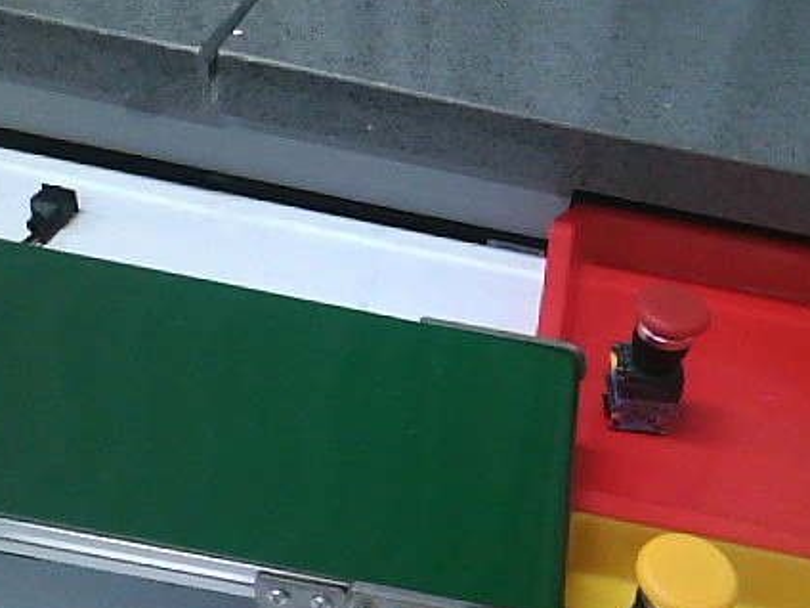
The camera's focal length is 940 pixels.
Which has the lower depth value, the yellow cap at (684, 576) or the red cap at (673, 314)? the yellow cap
